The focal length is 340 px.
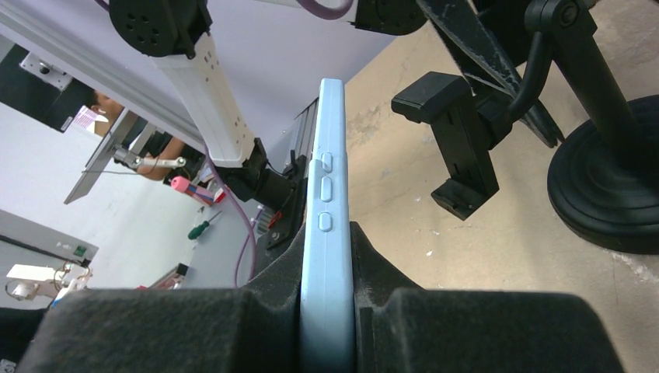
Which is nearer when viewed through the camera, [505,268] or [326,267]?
[326,267]

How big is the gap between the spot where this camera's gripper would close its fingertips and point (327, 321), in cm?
8.0

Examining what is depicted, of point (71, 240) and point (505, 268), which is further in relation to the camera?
point (71, 240)

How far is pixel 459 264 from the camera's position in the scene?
296mm

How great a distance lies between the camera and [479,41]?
0.621 feet

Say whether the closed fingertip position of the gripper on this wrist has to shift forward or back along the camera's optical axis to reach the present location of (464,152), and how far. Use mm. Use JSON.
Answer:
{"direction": "forward", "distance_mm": 39}

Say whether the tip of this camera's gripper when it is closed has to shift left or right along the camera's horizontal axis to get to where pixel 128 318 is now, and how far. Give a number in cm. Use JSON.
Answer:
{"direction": "left", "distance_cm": 1.9}

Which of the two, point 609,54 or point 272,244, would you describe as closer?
point 609,54

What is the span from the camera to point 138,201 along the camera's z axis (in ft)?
9.498

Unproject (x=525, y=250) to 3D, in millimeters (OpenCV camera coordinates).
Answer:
(146, 45, 258)

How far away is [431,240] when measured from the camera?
33.3 cm

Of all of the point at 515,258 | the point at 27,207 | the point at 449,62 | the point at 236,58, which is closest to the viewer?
the point at 515,258

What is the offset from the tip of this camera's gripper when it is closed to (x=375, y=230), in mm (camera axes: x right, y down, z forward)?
(50, 31, 258)

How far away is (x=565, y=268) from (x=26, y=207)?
3440mm

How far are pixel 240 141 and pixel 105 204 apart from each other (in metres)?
2.891

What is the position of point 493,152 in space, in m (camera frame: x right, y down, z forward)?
(0.154, -0.039, 0.329)

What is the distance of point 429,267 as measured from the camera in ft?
1.046

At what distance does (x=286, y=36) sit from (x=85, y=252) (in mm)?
2919

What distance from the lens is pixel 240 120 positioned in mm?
498

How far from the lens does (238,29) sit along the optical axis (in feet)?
2.274

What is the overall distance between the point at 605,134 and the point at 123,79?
932 mm

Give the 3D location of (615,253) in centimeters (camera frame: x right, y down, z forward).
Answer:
(17.8, 3.9, 21.3)

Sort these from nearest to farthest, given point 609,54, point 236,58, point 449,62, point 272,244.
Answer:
point 609,54 → point 449,62 → point 272,244 → point 236,58

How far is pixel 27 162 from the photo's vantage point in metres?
2.593

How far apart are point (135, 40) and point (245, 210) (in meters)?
0.495

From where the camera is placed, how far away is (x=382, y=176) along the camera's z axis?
45.2cm

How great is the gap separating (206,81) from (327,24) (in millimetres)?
355
